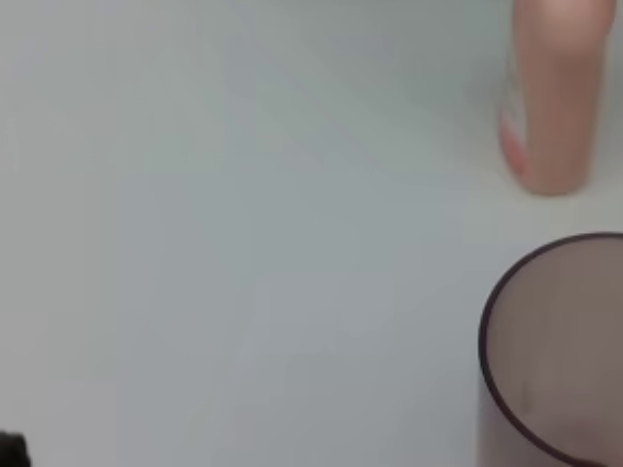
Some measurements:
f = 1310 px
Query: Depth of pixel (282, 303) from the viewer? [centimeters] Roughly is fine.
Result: 45 centimeters
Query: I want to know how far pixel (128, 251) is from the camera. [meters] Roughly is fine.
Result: 0.46 meters
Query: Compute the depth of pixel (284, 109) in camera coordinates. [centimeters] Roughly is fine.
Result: 50 centimeters
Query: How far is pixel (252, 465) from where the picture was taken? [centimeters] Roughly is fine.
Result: 41 centimeters
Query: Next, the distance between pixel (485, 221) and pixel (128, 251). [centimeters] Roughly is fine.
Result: 12 centimeters
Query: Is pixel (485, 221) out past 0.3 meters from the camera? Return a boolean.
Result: True
